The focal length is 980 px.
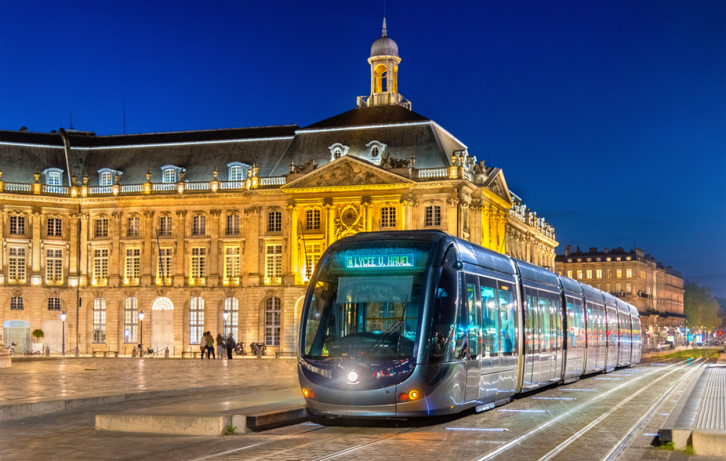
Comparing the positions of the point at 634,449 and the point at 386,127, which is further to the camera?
the point at 386,127

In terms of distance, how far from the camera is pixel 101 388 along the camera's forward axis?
25.8 metres

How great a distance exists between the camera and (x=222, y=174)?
240 feet

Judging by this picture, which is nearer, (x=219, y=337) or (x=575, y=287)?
(x=575, y=287)

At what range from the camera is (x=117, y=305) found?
73.5 meters

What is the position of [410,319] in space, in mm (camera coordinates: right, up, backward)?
(757, -1422, -15688)

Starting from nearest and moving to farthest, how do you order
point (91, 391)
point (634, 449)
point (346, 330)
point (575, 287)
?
point (634, 449)
point (346, 330)
point (91, 391)
point (575, 287)

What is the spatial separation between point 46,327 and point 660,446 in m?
65.8

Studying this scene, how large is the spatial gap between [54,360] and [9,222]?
26.4 m

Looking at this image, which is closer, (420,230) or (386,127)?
(420,230)

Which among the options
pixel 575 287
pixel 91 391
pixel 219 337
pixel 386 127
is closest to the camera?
pixel 91 391

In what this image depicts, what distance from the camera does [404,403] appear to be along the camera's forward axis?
15.4 metres

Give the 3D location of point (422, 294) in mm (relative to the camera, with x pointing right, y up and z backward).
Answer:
(957, -1025, -15805)

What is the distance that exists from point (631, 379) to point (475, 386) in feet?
51.8

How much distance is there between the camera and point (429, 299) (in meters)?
15.8

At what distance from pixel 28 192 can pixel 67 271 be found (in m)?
6.62

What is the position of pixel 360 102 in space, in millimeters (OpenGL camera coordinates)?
(-167, 10090, -77625)

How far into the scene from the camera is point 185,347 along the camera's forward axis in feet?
236

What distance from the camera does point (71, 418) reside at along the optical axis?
18.7m

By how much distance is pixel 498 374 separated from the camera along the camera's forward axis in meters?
18.8

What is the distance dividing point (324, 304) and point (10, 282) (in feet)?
202

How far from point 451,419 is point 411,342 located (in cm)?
292

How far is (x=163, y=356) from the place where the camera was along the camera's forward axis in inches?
2785
